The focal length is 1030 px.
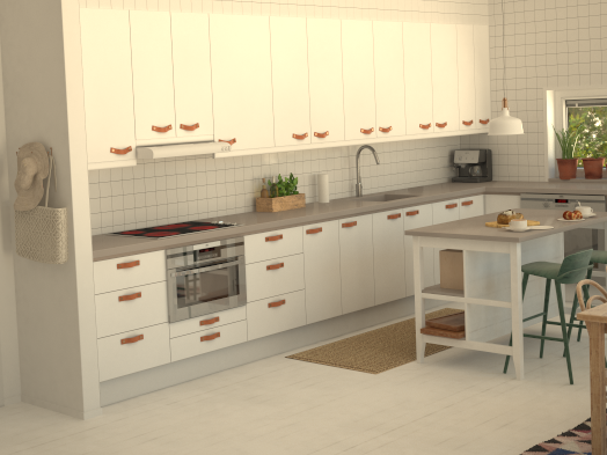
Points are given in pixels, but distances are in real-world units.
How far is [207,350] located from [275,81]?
1.97m

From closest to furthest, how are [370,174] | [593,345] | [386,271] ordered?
1. [593,345]
2. [386,271]
3. [370,174]

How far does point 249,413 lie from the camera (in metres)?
5.76

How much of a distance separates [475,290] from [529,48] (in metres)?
3.33

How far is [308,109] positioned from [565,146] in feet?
8.78

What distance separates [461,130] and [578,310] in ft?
7.35

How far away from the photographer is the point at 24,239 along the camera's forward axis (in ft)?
18.9

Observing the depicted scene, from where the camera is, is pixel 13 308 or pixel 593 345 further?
pixel 13 308

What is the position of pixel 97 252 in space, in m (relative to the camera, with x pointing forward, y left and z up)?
(5.73, 1.16, -0.15)

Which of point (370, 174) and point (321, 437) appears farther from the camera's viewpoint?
point (370, 174)

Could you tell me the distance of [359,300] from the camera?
769cm

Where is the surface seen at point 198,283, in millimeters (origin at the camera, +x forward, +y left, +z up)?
(6387, 653, -346)

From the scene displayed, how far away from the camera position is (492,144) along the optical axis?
374 inches

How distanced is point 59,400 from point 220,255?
4.53 ft

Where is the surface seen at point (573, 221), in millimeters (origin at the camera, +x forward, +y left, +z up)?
(6859, -1730, 43)

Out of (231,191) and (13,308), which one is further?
(231,191)

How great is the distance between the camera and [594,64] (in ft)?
28.9

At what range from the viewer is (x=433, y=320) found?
684 cm

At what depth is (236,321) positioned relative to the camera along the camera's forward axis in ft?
21.9

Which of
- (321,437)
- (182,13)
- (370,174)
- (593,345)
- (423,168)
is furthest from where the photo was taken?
(423,168)

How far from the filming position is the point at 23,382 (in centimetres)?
605

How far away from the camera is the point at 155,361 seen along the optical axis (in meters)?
6.16

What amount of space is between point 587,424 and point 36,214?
10.2 feet
